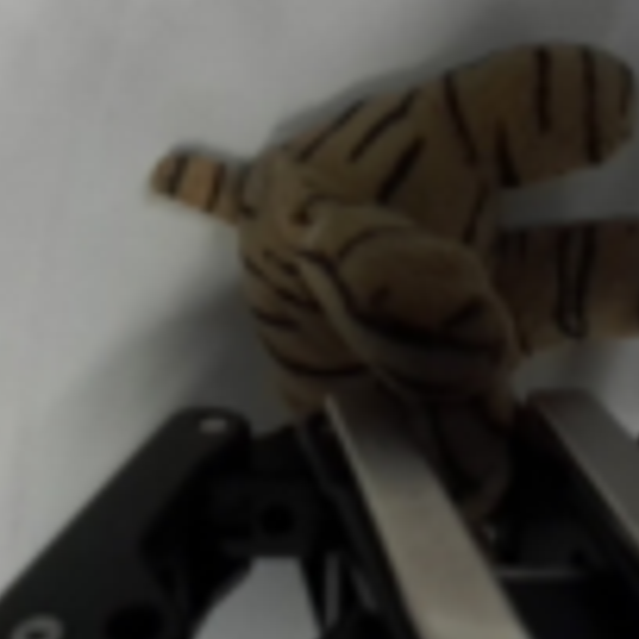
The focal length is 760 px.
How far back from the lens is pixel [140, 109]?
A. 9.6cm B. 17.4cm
B
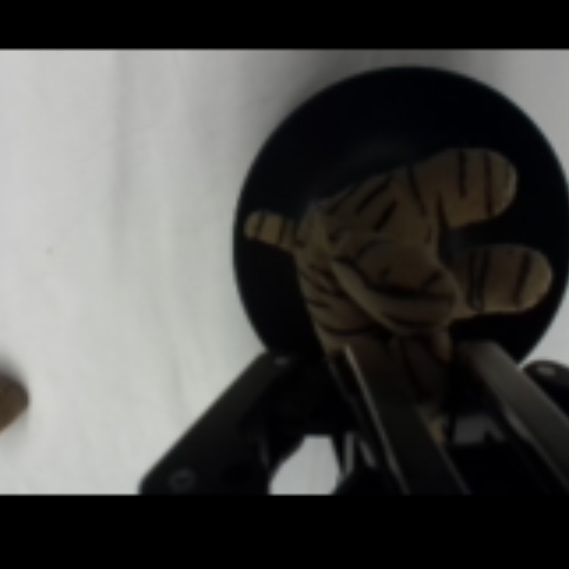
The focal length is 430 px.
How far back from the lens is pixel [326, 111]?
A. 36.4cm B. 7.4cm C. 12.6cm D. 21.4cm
D
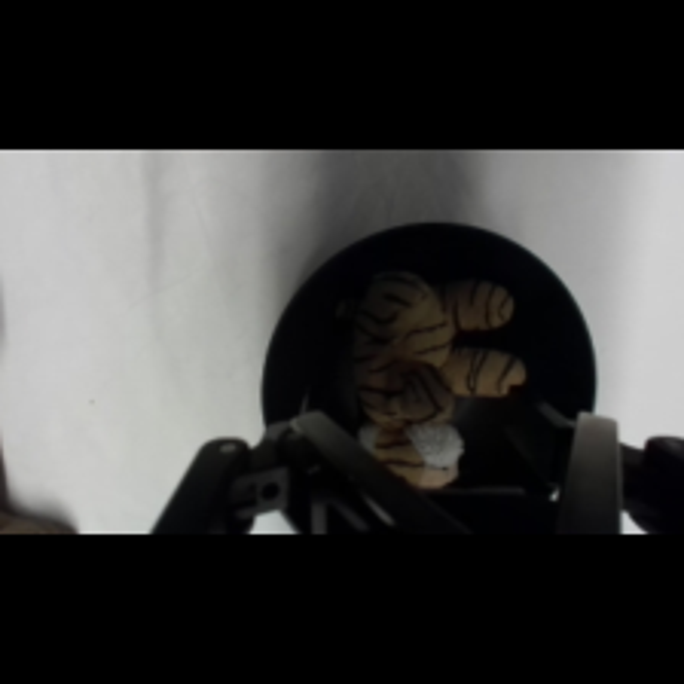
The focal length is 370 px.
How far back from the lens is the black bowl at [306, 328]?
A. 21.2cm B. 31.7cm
A
